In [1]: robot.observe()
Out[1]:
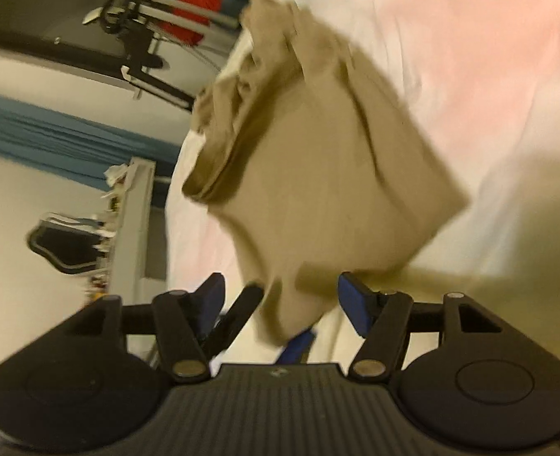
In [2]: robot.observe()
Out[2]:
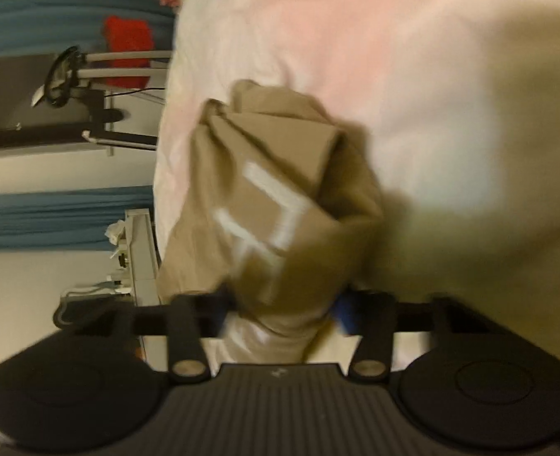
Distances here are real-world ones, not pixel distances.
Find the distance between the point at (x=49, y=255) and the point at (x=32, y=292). 37.7 cm
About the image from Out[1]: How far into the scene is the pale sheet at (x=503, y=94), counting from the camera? 11.8 cm
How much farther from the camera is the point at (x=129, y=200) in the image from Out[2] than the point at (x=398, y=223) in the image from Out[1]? 183.5 cm
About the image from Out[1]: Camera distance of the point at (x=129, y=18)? 82.5 cm
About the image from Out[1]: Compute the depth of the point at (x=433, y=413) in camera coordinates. 4.4 cm
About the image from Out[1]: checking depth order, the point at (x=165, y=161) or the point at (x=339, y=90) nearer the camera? The point at (x=339, y=90)
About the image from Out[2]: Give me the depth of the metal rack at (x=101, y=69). 88.6 cm
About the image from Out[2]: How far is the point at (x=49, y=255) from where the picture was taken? 195.8 cm
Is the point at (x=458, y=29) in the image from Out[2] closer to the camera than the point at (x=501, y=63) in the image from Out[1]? Yes
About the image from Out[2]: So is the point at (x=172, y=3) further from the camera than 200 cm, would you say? No
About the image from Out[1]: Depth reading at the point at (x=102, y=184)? 198.7 cm
